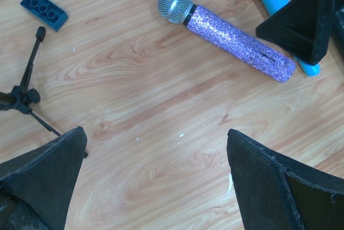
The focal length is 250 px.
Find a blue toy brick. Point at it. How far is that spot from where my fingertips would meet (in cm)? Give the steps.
Where the fingertips would meet: at (154, 134), depth ≈ 14.9 cm
Blue toy brick: at (45, 8), depth ≈ 39.1 cm
Forward = object depth − fingertip depth = 39.1 − 14.9 = 24.2 cm
Right of the fingertips ≈ -17.5 cm
Down from the fingertips ≈ -17.0 cm
Distance = √(forward² + right² + down²) = √(24.2² + (-17.5)² + (-17.0)²) = 34.4 cm
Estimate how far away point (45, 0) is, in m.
0.386
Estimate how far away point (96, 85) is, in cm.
39.5
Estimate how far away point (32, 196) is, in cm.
8.6
